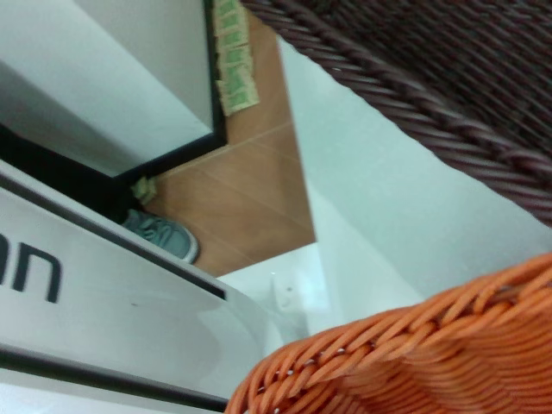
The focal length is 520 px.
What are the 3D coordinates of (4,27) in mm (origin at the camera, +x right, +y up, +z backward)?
(-654, 428, -1243)

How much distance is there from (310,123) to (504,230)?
0.257 meters

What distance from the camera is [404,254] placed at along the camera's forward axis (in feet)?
1.639

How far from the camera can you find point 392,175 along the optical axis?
0.539 m

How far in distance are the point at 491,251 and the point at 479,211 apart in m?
0.040

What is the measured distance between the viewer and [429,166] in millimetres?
523

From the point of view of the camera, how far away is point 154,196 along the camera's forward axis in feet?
5.685

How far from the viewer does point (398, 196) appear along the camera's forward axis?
52.7cm

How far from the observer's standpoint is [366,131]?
0.578 meters

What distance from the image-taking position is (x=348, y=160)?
57.2 cm

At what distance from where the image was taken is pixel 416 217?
50.8cm

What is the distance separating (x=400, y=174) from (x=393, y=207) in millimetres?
37

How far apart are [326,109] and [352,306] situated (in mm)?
240

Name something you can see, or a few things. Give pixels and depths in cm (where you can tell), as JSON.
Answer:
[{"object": "grey shoe", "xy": [164, 235], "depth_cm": 153.2}, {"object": "brown tiled floor", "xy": [249, 190]}]

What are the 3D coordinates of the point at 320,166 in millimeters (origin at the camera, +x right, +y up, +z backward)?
(44, 48, -588)
